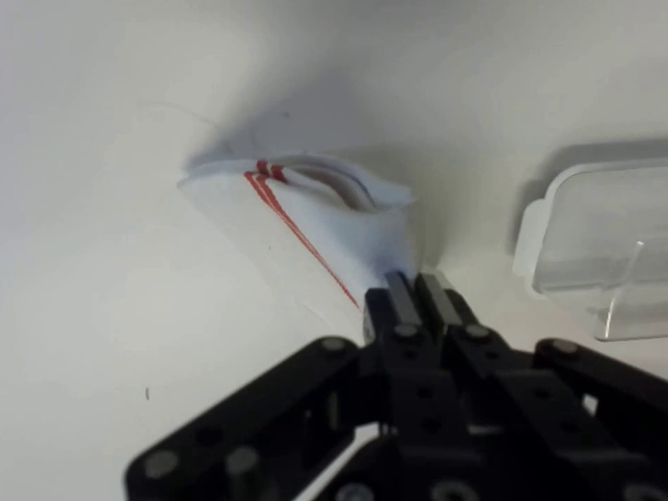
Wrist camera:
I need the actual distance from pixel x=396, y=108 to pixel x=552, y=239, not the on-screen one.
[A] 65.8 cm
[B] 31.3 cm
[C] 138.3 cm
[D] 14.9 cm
[D] 14.9 cm

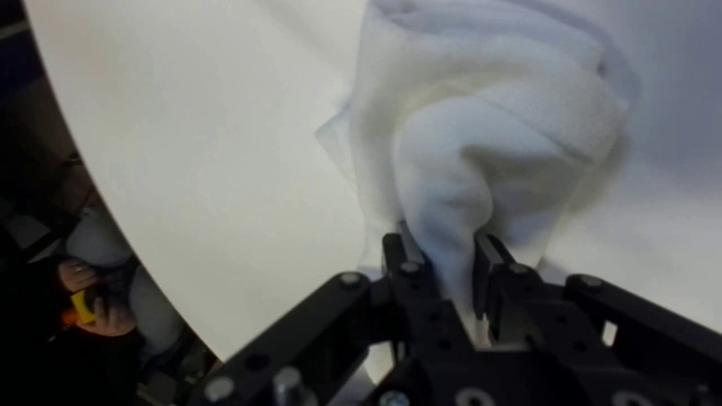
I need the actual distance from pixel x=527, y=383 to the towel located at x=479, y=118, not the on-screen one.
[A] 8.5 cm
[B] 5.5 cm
[A] 8.5 cm

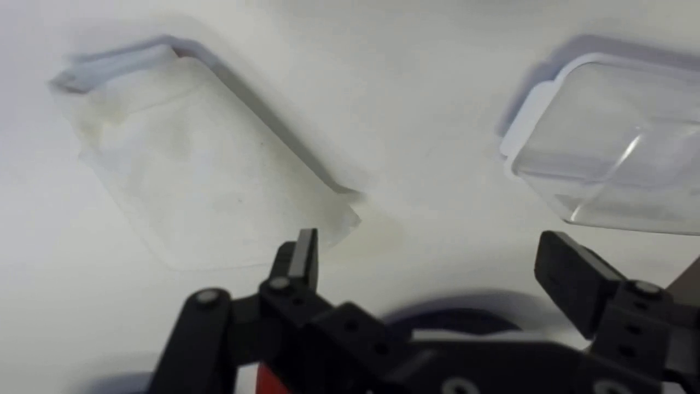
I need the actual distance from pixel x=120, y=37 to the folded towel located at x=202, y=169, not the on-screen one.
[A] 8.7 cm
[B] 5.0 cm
[A] 8.7 cm

